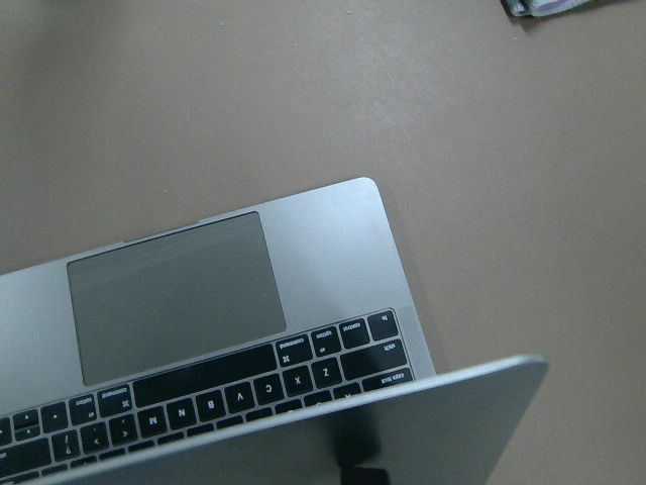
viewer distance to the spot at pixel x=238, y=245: 32 centimeters.
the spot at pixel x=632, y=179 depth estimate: 33 centimeters.
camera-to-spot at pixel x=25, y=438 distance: 30 centimeters.
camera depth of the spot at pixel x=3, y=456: 30 centimeters.
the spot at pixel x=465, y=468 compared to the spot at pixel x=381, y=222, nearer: The spot at pixel x=465, y=468.
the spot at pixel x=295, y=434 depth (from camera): 12 centimeters.
